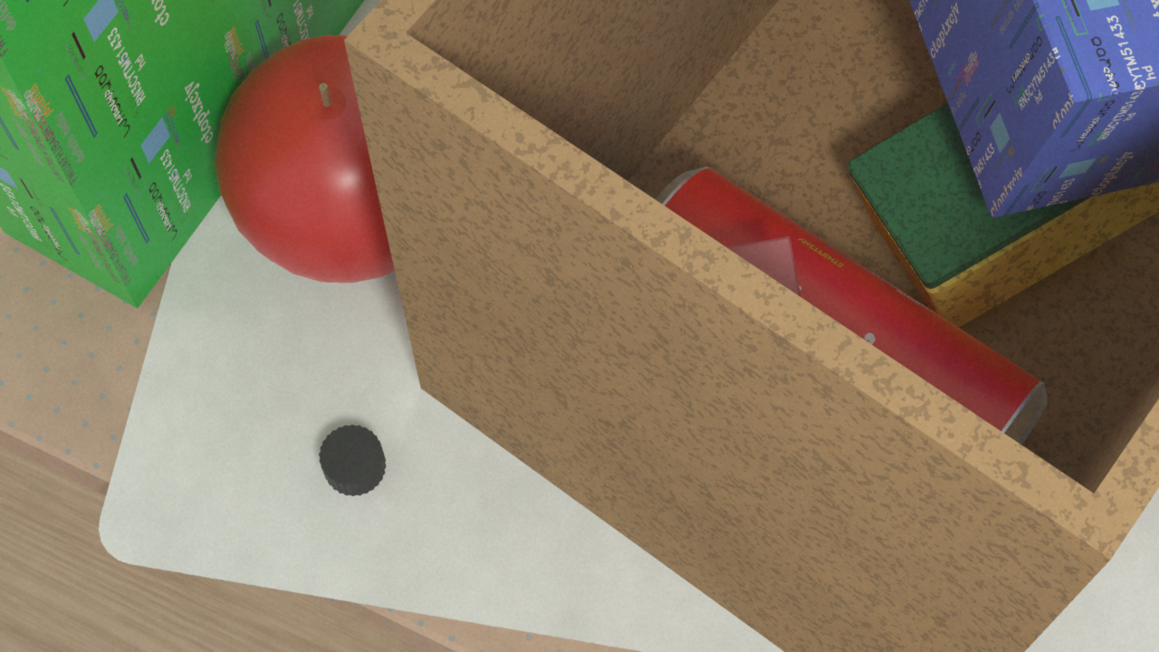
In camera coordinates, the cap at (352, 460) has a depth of 610mm.
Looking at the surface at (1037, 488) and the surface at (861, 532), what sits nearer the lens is the surface at (1037, 488).
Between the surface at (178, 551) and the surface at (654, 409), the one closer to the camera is the surface at (654, 409).
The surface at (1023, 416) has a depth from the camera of 567mm.
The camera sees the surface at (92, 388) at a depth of 633mm.
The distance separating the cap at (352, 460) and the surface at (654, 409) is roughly 150mm.
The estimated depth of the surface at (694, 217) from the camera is 594mm.
